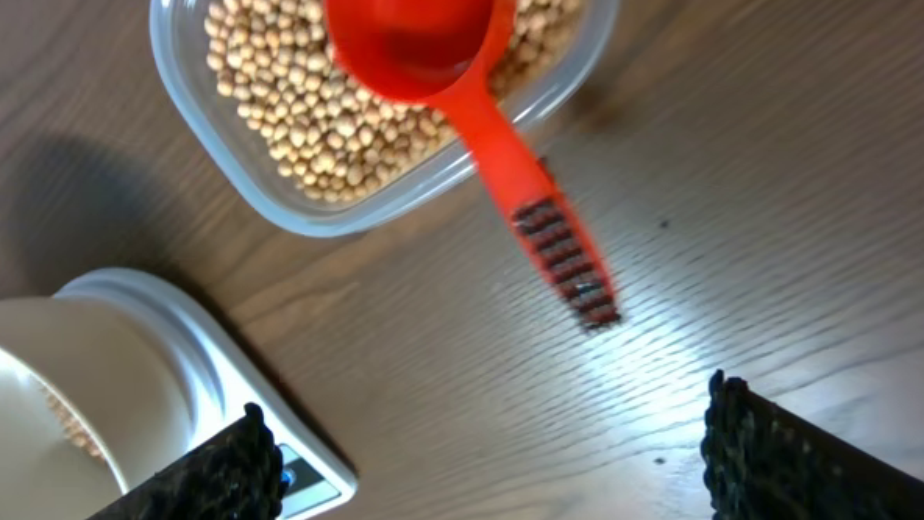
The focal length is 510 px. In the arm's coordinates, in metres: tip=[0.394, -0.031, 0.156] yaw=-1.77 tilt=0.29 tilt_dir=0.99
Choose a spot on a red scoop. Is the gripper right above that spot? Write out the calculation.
Red scoop: at (419, 32)
Where the gripper would land: (542, 285)
Error right in the image ≈ -0.052 m
Error up in the image ≈ 0.083 m
Image right, in the arm's axes = (cos(yaw), sin(yaw)) = (cos(-1.77), sin(-1.77)) = (-0.198, -0.980)
Image up, in the arm's axes = (-sin(yaw), cos(yaw)) = (0.980, -0.198)
Move = error right · image right + error up · image up = -0.052 · (-0.198, -0.980) + 0.083 · (0.980, -0.198) = (0.092, 0.035) m
Goal = tip + move = (0.394, -0.031) + (0.092, 0.035) = (0.486, 0.004) m
Distance to move = √(0.092² + 0.035²) = 0.098 m
Lined up (within 0.02 m)? 0.098 ≥ 0.02, so no
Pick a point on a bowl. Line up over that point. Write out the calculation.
Bowl: at (311, 217)
Where the gripper would land: (542, 285)
Error right in the image ≈ -0.093 m
Error up in the image ≈ 0.016 m
Image right, in the arm's axes = (cos(yaw), sin(yaw)) = (cos(-1.77), sin(-1.77)) = (-0.198, -0.980)
Image up, in the arm's axes = (-sin(yaw), cos(yaw)) = (0.980, -0.198)
Move = error right · image right + error up · image up = -0.093 · (-0.198, -0.980) + 0.016 · (0.980, -0.198) = (0.034, 0.088) m
Goal = tip + move = (0.394, -0.031) + (0.034, 0.088) = (0.428, 0.057) m
Distance to move = √(0.034² + 0.088²) = 0.094 m
Lined up before moving (within 0.02 m)? 0.094 ≥ 0.02, so no
